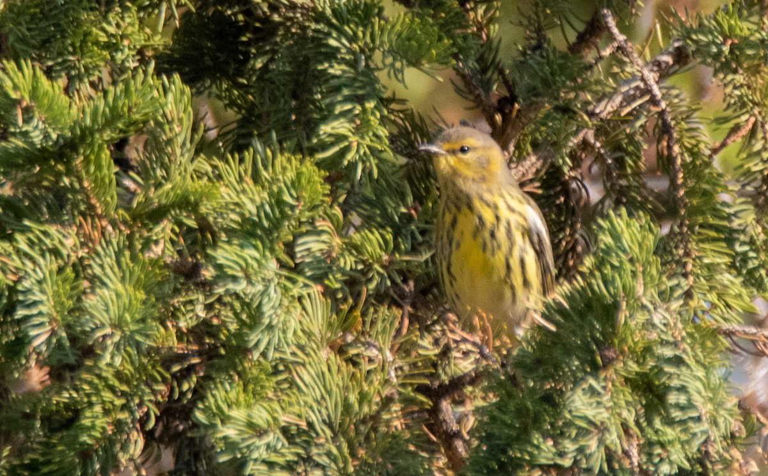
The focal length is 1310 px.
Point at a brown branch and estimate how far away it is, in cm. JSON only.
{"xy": [669, 147], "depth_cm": 45.5}
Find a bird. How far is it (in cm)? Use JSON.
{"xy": [488, 237], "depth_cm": 55.3}
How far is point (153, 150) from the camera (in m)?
0.39
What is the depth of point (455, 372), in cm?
43.6
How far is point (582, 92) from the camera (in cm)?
46.2
